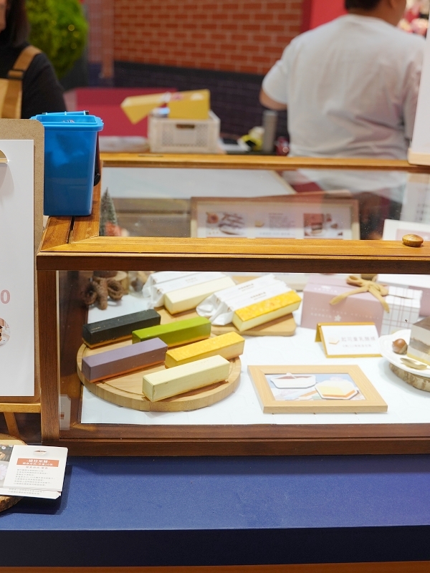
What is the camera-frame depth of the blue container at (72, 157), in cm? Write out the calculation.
Edge pixels: (68, 111), (68, 216)
True span across the view: about 13.0 cm
Span in pixels = 216 - 111 = 105 px
Focal length: about 670 px
Distance = focal length * true span / span in pixels = 670 * 13.0 / 105 = 83.0 cm
